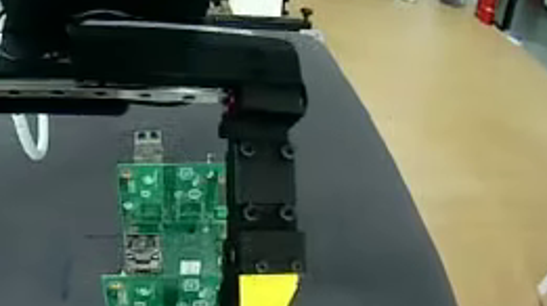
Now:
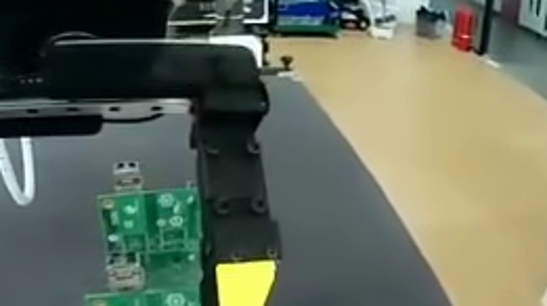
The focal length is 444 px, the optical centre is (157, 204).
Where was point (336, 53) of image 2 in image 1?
[356, 10]
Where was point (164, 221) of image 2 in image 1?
[182, 193]
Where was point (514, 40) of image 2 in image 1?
[538, 21]
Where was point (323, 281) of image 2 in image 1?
[332, 257]
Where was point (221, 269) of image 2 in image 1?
[244, 279]
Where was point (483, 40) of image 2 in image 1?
[506, 16]
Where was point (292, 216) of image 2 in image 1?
[306, 186]
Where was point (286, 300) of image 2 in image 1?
hidden
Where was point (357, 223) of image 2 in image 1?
[370, 199]
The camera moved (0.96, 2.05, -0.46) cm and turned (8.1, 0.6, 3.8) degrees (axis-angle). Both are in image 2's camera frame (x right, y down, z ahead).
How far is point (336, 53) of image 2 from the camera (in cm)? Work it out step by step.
In image 1: (356, 10)
Lens distortion: too large to triangulate
Estimated depth: about 311.2 cm
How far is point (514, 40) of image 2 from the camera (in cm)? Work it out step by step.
In image 1: (538, 21)
Lens distortion: too large to triangulate
Estimated depth: about 283.8 cm
